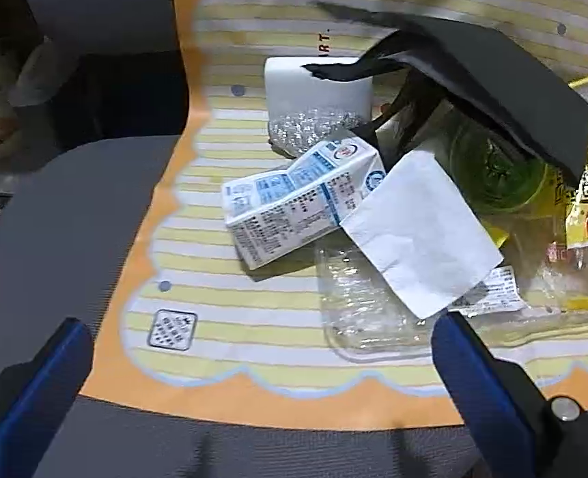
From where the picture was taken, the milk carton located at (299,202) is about 0.260m away.
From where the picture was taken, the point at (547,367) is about 0.235m away.
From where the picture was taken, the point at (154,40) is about 0.370m away.
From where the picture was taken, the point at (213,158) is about 0.391m away.
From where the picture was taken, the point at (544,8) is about 0.311m away.
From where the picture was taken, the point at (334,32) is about 0.364m away.
